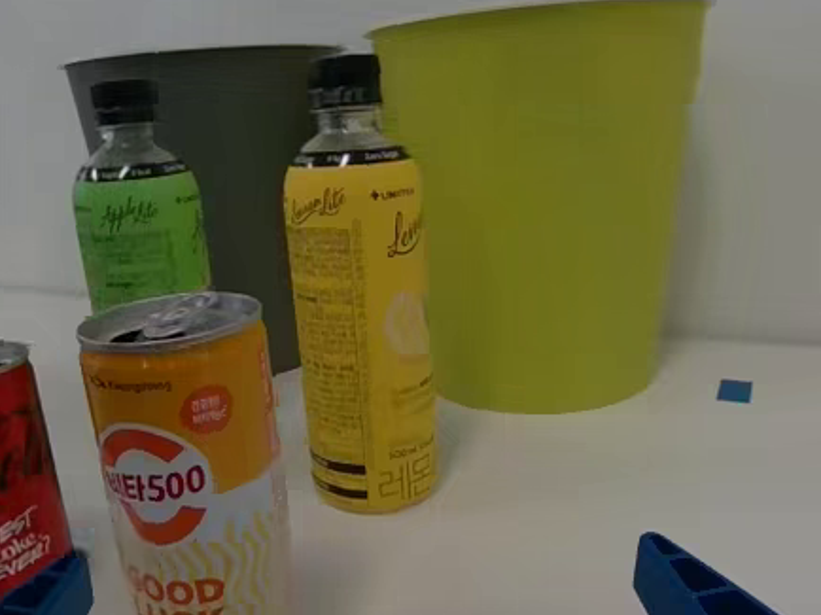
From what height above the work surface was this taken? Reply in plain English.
The camera is at 0.189 m.

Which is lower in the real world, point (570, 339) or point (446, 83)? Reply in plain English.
Point (570, 339) is lower.

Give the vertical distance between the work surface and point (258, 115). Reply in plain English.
Its height is 0.185 m.

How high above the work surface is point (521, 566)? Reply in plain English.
Its height is 0.000 m.

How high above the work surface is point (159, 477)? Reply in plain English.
Its height is 0.097 m.

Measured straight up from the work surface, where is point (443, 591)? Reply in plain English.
It's 0.000 m up.

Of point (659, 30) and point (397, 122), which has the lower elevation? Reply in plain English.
Point (397, 122) is lower.

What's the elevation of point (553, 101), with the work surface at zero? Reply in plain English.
It's 0.183 m up.

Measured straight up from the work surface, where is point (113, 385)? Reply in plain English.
It's 0.123 m up.

